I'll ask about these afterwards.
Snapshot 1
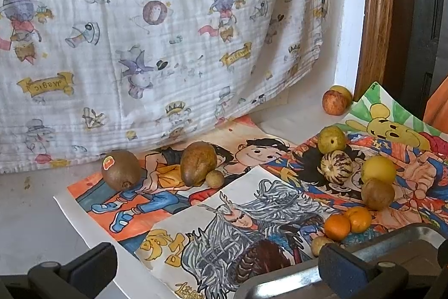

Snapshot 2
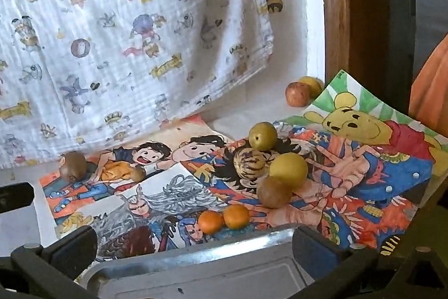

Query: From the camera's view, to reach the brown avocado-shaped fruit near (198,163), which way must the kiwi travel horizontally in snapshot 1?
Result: Right.
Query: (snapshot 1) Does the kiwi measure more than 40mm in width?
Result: Yep.
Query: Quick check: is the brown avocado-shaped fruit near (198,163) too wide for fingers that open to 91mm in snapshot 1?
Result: Nope.
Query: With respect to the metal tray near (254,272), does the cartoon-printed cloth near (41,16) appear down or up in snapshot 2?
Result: Up.
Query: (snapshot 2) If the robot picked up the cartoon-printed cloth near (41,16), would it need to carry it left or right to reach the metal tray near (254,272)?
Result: Right.
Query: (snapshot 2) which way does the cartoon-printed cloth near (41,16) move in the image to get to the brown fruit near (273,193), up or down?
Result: Down.
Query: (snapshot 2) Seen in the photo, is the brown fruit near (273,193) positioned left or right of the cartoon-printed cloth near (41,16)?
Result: Right.
